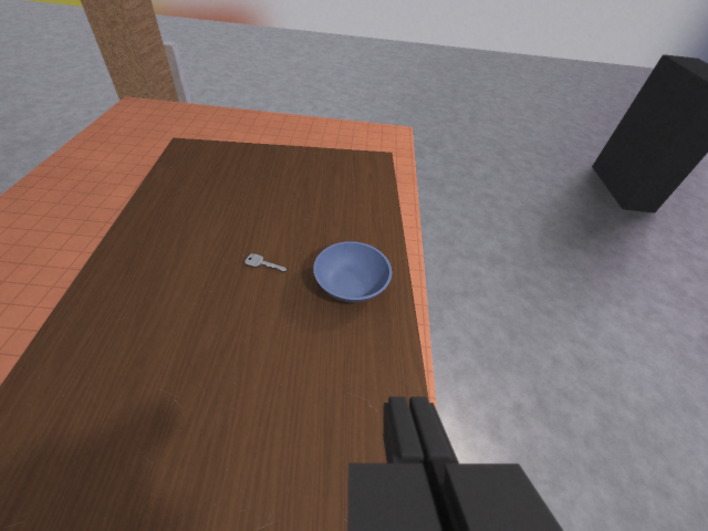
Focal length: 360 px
Shift needed to aim at the spot at pixel column 6, row 493, excluding any forward motion? Answer in cm. Number only. Count right and up as positive. -> [-27.1, -13.7]
Shift needed to aim at the key, excluding any forward motion? Answer in cm. Number only. Positive means right and up. -> [-13.0, +0.9]
Shift needed to aim at the spot at pixel column 256, row 260, excluding any forward motion? Answer in cm. Number only. Count right and up as positive. -> [-13.4, +1.0]
Shift needed to aim at the spot at pixel column 81, row 511, excluding any forward motion? Answer in cm. Number only. Use signs: + is right and up. -> [-21.3, -14.7]
Work out how far the gripper fingertips are from the bowl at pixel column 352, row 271. Answer in cm. Number only. -> 31.7
